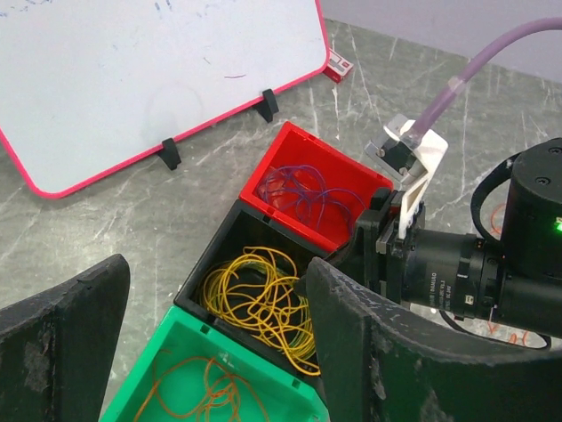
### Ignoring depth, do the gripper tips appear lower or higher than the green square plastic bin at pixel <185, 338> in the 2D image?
Higher.

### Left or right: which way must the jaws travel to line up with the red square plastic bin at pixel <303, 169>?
Right.

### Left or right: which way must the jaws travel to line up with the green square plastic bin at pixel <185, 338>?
Left.

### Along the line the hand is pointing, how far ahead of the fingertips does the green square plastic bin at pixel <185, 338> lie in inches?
2.1 inches.

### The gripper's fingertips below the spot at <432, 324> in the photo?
No.

